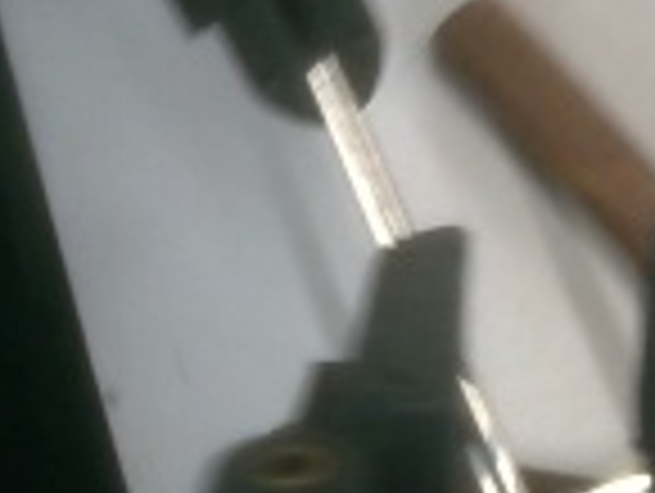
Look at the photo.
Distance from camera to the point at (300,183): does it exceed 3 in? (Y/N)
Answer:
Y
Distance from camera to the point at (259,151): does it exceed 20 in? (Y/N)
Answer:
N
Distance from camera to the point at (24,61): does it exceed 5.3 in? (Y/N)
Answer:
Y
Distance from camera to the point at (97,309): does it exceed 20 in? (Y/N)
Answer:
N
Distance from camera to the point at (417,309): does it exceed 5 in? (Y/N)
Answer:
N
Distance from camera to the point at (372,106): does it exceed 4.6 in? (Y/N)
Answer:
Y
